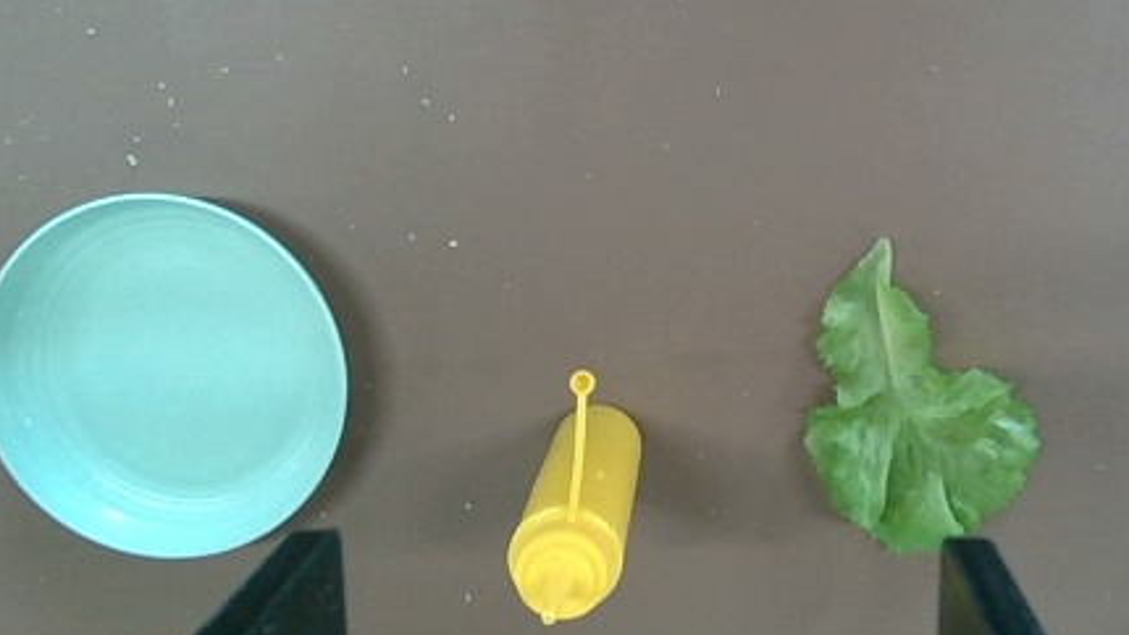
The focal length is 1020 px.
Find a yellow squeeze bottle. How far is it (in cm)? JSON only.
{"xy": [568, 541], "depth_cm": 40.9}
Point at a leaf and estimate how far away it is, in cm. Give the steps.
Position in the image: (917, 447)
Edge pixels: (822, 327), (986, 519)
Size in the image = sqrt((986 - 822)^2 + (519 - 327)^2) = 253 px
Real size: about 14.0 cm
Depth = focal length * real size / size in the image = 1020 * 14.0 / 253 = 56.4 cm
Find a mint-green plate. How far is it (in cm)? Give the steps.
Position in the image: (161, 350)
Edge pixels: (160, 195), (160, 554)
Size in the image = 554 - 195 = 359 px
Real size: about 19.6 cm
Depth = focal length * real size / size in the image = 1020 * 19.6 / 359 = 55.7 cm
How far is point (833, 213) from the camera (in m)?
0.545
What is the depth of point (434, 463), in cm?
56.2
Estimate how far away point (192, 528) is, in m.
0.550
